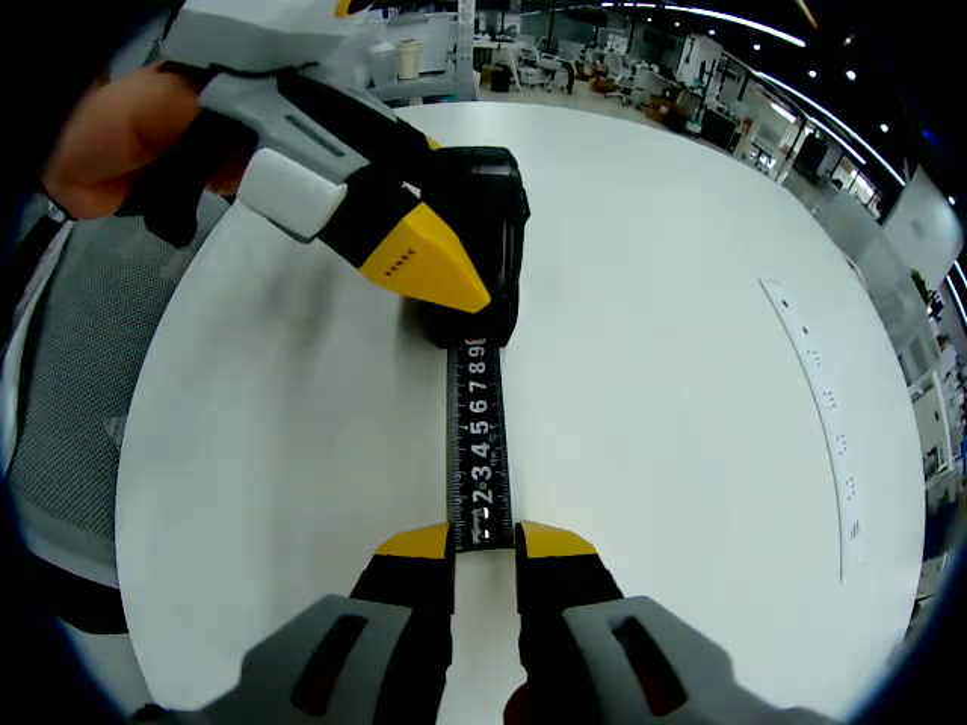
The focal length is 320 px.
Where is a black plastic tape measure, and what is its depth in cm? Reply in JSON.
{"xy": [478, 475], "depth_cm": 12.0}
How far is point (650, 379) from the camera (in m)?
0.164
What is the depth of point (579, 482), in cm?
13.7
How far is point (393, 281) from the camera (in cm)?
10.3
